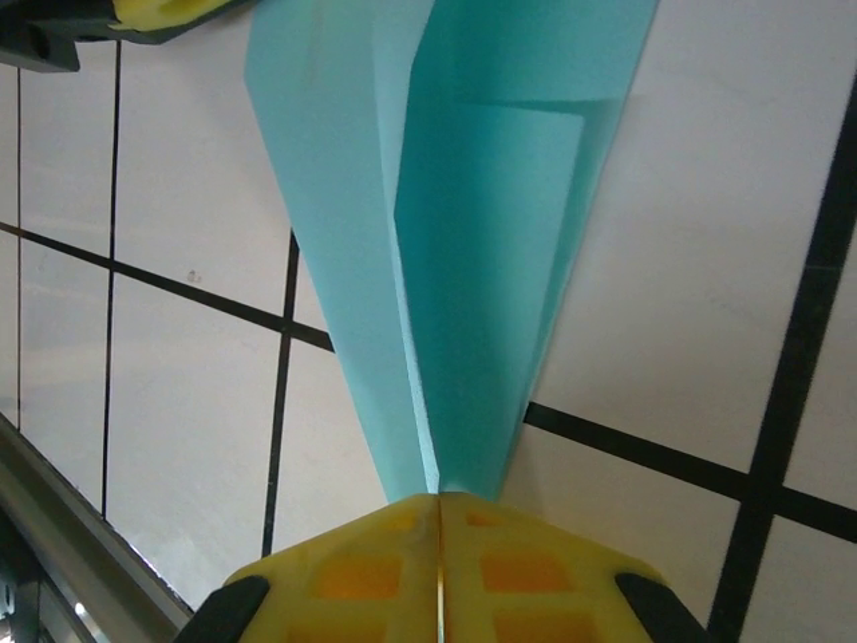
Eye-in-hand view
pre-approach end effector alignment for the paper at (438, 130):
Left: 0.0 centimetres, then up: 6.1 centimetres.
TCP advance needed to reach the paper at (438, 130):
3.4 centimetres.
